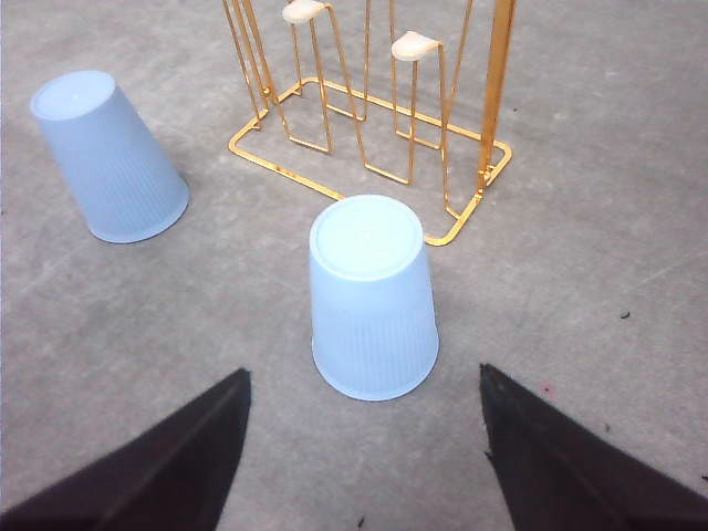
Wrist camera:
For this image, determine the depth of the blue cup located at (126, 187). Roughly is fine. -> 37 cm.
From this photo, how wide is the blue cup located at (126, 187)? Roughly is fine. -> 7 cm.
